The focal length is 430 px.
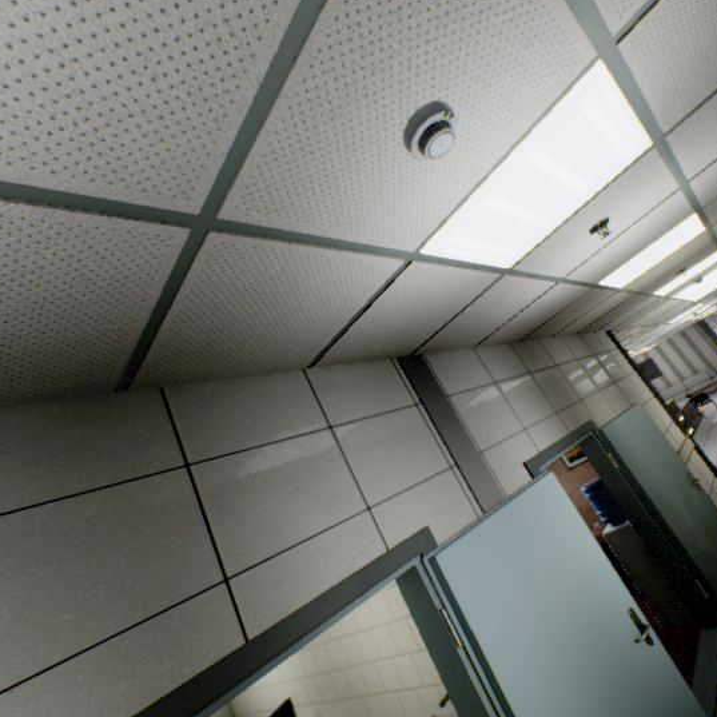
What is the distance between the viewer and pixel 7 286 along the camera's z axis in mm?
1167

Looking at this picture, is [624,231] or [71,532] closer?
[71,532]

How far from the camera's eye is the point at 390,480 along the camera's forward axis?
2.49 metres

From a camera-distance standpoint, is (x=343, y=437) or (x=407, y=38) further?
(x=343, y=437)

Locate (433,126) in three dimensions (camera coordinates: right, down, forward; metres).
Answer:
(0.22, -0.68, 1.24)

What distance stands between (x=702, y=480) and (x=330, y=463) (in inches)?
255

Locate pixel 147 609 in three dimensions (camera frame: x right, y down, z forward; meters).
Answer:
(-0.72, 0.86, 1.52)

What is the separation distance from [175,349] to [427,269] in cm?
123

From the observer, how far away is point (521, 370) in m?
4.39

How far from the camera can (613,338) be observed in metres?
7.38

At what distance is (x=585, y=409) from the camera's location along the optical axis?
4826 millimetres

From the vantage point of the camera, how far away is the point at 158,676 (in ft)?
4.72

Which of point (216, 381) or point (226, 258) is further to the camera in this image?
point (216, 381)

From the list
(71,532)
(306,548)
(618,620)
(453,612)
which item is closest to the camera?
(71,532)

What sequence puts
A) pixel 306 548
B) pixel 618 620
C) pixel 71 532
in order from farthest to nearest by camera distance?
pixel 618 620, pixel 306 548, pixel 71 532

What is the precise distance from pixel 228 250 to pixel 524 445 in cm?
304

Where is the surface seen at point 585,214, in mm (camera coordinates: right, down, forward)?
(1352, -857, 2449)

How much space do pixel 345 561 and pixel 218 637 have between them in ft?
2.07

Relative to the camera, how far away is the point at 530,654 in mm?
2194

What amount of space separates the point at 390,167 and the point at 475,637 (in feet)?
7.15

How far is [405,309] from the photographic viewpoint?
2.46m

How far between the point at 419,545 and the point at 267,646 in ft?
3.14

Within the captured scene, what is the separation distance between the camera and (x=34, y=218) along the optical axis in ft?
3.39
